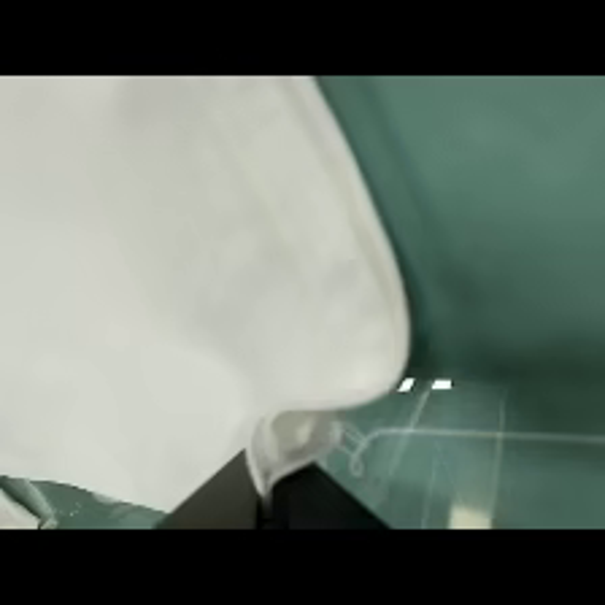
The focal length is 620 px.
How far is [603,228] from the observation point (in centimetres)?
11.8

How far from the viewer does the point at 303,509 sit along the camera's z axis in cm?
14.2

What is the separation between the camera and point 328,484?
0.504ft
